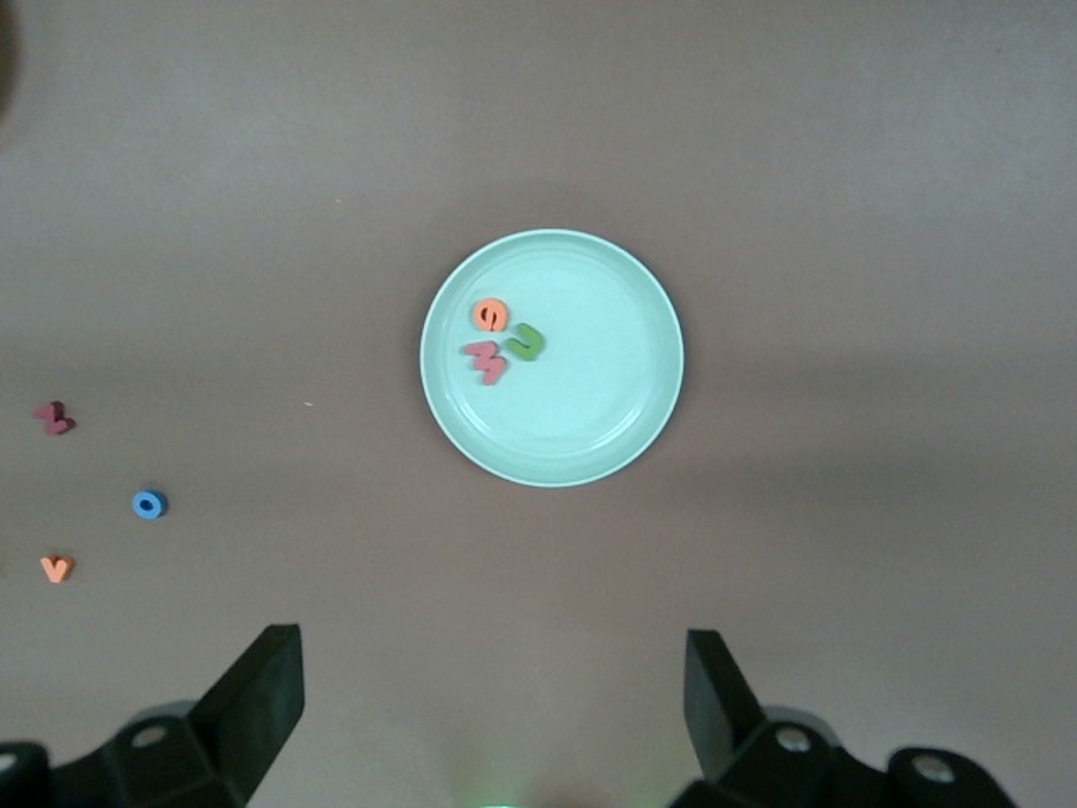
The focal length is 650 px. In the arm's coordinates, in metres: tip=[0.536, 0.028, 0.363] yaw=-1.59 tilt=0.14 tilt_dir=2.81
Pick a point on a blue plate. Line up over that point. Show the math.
Blue plate: pixel (574, 413)
Spot straight below the gripper: (543, 370)
Error right in the picture ≈ 0.025 m
Error up in the picture ≈ -0.037 m
Picture right, in the arm's axes = (cos(yaw), sin(yaw)) = (cos(-1.59), sin(-1.59)) = (-0.019, -1.000)
Picture up, in the arm's axes = (-sin(yaw), cos(yaw)) = (1.000, -0.019)
Move = error right × picture right + error up × picture up = 0.025 × (-0.019, -1.000) + (-0.037) × (1.000, -0.019) = (-0.037, -0.024) m
Target = tip + move = (0.536, 0.028) + (-0.037, -0.024) = (0.499, 0.004) m
Length of the move = √((-0.037)² + (-0.024)²) = 0.044 m
Lined up to begin with (within 0.02 m)? 0.044 ≥ 0.02, so no
